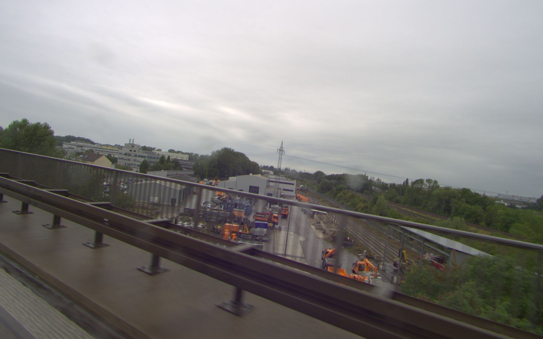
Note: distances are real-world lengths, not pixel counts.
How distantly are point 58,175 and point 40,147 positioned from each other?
59.1 m

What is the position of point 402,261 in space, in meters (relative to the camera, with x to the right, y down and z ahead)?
(23.82, 16.02, 52.84)

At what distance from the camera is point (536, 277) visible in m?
19.1

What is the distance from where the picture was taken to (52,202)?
14.6 feet

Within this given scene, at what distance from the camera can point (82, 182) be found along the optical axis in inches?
253

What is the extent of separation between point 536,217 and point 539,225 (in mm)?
886

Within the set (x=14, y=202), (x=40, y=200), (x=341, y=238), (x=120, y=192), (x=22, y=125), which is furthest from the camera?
(x=341, y=238)

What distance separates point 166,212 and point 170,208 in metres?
0.10

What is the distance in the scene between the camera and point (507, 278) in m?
19.0

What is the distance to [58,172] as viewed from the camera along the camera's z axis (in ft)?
23.2

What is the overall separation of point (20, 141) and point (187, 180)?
64572mm

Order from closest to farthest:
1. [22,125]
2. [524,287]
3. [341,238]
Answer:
[524,287]
[22,125]
[341,238]

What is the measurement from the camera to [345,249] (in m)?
65.9

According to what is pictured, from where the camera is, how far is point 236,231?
210 feet

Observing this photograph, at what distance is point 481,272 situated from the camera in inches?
774

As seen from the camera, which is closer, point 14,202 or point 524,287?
point 14,202

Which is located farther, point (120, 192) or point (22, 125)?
point (22, 125)

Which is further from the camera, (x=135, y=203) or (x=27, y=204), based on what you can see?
(x=27, y=204)

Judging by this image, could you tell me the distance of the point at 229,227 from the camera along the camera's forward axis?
6370 cm

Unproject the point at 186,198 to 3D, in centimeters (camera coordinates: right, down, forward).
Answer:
(-135, 44, 468)

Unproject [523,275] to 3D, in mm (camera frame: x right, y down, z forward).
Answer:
(16824, 6815, 19385)

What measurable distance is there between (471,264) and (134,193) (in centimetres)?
2391

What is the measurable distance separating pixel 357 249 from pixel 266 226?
72.1ft
